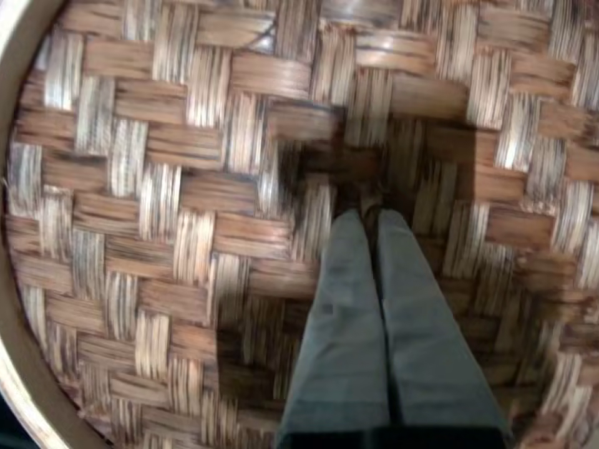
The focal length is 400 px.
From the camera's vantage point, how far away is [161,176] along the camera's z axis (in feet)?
0.504

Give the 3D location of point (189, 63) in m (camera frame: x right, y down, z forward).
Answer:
(-0.038, -0.056, 0.144)

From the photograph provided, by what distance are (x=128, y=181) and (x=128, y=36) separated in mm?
51

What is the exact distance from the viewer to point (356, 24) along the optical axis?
13.3 cm

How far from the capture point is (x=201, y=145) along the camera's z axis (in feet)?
0.491

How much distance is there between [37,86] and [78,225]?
0.170 feet

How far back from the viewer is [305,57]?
0.450 ft

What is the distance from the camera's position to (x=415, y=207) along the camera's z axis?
14.3 centimetres

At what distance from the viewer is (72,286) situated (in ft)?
0.553

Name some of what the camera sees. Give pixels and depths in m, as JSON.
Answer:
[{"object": "lid", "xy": [183, 188], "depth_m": 0.154}]

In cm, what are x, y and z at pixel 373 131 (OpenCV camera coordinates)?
(2.6, -3.2, 14.0)

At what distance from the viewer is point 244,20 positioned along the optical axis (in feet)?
0.452

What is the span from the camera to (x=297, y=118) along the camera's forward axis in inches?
5.60

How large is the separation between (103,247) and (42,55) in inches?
2.82

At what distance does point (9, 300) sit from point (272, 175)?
0.378 ft
